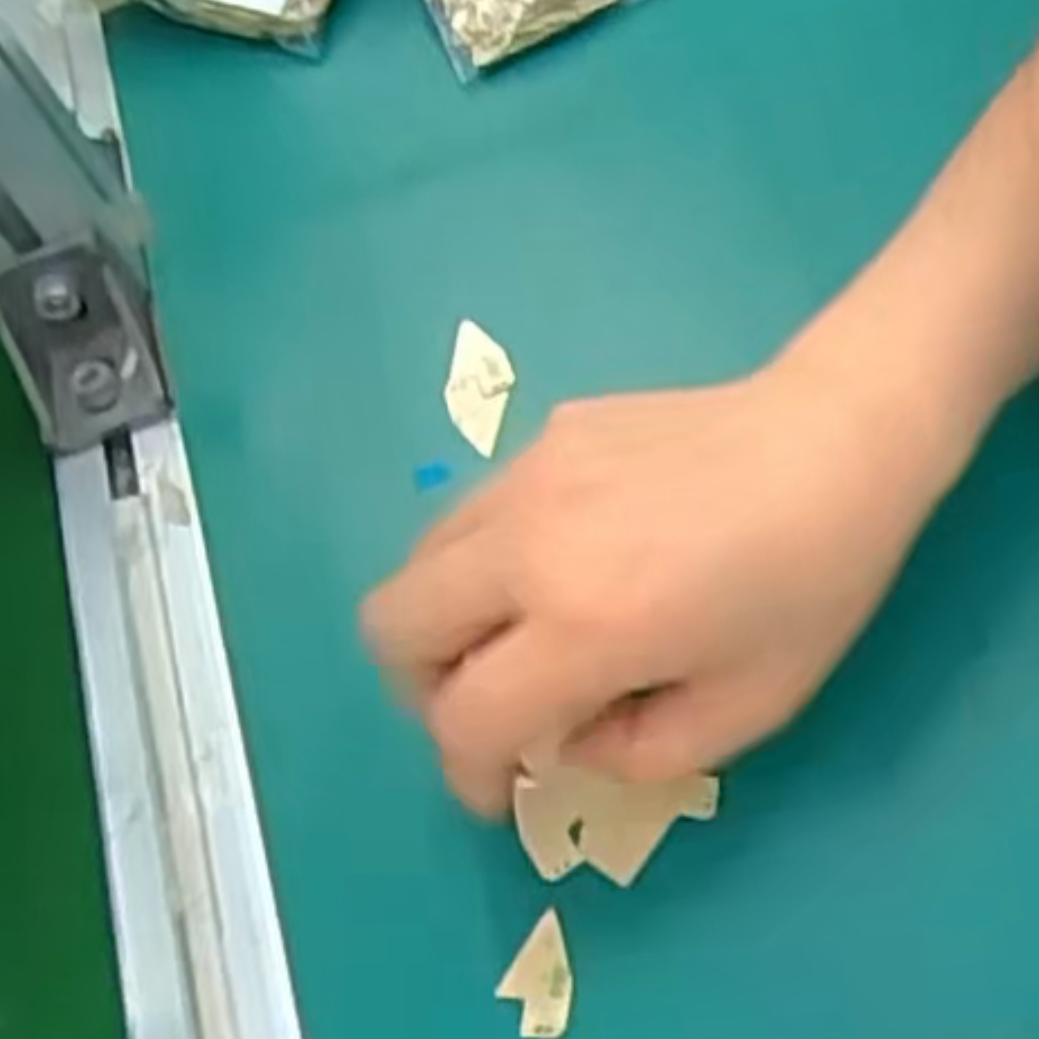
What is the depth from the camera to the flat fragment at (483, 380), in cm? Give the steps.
Opposite edges: (464, 319), (490, 457)
Actual size across the line of sight ≈ 4.0 cm
Apparent size = sqrt((490 - 464)^2 + (457 - 319)^2) = 140 px
Focal length ≈ 1500 px
Distance = focal length * actual size / apparent size = 1500 * 4.0 / 140 = 42.9 cm
